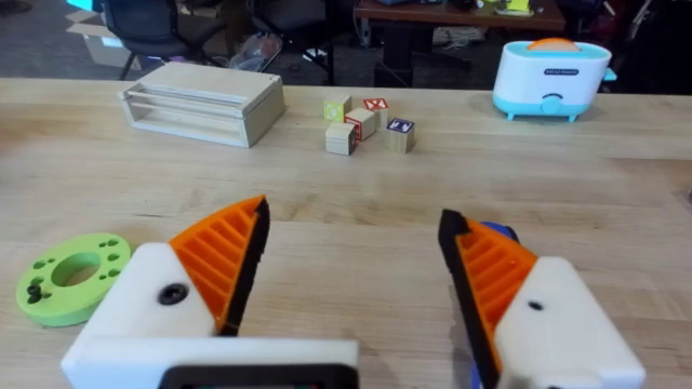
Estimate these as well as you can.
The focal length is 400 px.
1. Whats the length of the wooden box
21 cm
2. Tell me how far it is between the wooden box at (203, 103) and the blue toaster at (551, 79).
45 cm
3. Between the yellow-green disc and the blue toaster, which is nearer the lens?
the yellow-green disc
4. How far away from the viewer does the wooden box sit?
52 cm
